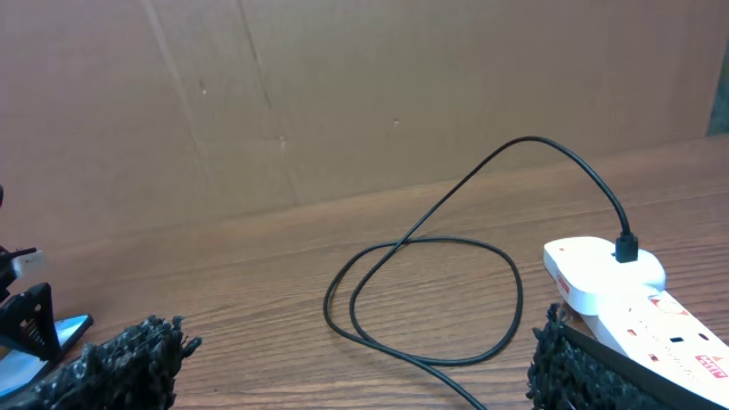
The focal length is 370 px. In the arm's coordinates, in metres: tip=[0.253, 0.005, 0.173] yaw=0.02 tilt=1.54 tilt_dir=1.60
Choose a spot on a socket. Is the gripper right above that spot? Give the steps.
Socket: pixel (609, 300)
Where the gripper would land: below the picture
Gap right in the picture ≈ 0.160 m
Gap up in the picture ≈ 0.149 m
Picture right, in the arm's axes = (cos(yaw), sin(yaw)) = (cos(0.02), sin(0.02)) = (1.000, 0.020)
Picture up, in the arm's axes = (-sin(yaw), cos(yaw)) = (-0.020, 1.000)
Move = gap right · picture right + gap up · picture up = 0.160 · (1.000, 0.020) + 0.149 · (-0.020, 1.000) = (0.157, 0.152) m
Goal = tip + move = (0.253, 0.005) + (0.157, 0.152) = (0.410, 0.157) m
Distance to move = √(0.157² + 0.152²) = 0.219 m
Lined up (within 0.02 m)? 0.219 ≥ 0.02, so no
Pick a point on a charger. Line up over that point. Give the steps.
Charger: pixel (627, 248)
Where the gripper would land: below the picture
Gap right in the picture ≈ 0.179 m
Gap up in the picture ≈ 0.166 m
Picture right, in the arm's axes = (cos(yaw), sin(yaw)) = (cos(0.02), sin(0.02)) = (1.000, 0.020)
Picture up, in the arm's axes = (-sin(yaw), cos(yaw)) = (-0.020, 1.000)
Move = gap right · picture right + gap up · picture up = 0.179 · (1.000, 0.020) + 0.166 · (-0.020, 1.000) = (0.176, 0.170) m
Goal = tip + move = (0.253, 0.005) + (0.176, 0.170) = (0.429, 0.175) m
Distance to move = √(0.176² + 0.170²) = 0.245 m
Lined up to begin with (within 0.02 m)? 0.245 ≥ 0.02, so no
